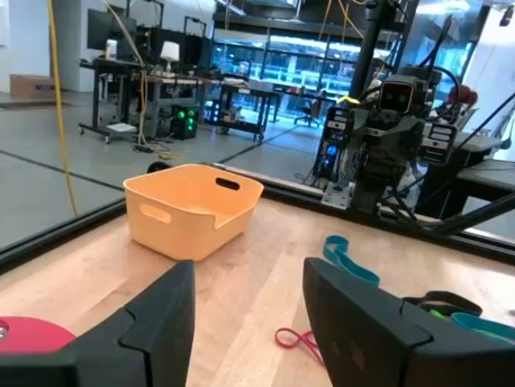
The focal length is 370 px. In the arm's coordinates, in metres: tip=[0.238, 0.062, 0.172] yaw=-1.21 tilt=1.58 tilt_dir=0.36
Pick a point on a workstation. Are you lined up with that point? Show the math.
Workstation: pixel (244, 286)
Going straight down, the gripper lands: below the image
Error right in the image: about 0.054 m
Error up in the image: about 0.282 m
Image right, in the arm's axes = (cos(yaw), sin(yaw)) = (cos(-1.21), sin(-1.21)) = (0.353, -0.936)
Image up, in the arm's axes = (-sin(yaw), cos(yaw)) = (0.936, 0.353)
Move = error right * image right + error up * image up = 0.054 * (0.353, -0.936) + 0.282 * (0.936, 0.353) = (0.283, 0.049) m
New position = tip + move = (0.238, 0.062) + (0.283, 0.049) = (0.521, 0.111) m
Length of the move = sqrt(0.283^2 + 0.049^2) = 0.287 m
Lined up (within 0.02 m)? 0.287 >= 0.02, so no
